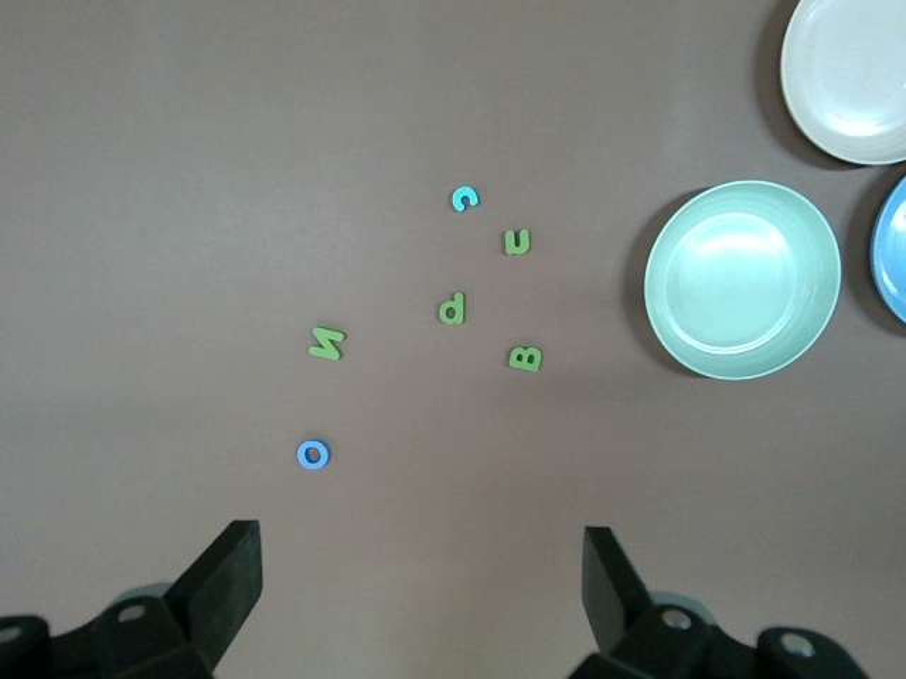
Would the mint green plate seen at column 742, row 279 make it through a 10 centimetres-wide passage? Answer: No.
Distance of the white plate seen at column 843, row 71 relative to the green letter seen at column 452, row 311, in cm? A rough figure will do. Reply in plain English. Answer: Roughly 45 centimetres.
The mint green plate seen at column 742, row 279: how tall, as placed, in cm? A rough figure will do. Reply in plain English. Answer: It's 2 centimetres tall.
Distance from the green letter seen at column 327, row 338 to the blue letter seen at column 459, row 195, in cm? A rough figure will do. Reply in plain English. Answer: It's about 20 centimetres.
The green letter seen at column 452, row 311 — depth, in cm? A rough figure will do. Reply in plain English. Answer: The depth is 57 centimetres.
